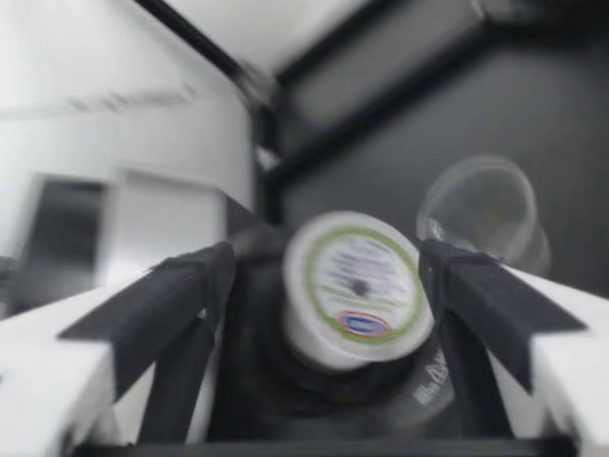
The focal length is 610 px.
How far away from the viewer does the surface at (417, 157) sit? Roughly 612 millimetres.
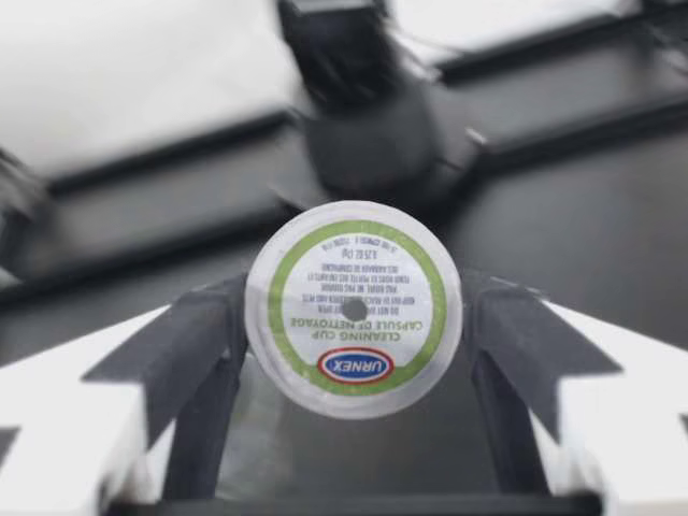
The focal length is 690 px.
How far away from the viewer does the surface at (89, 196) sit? Roughly 759 millimetres.
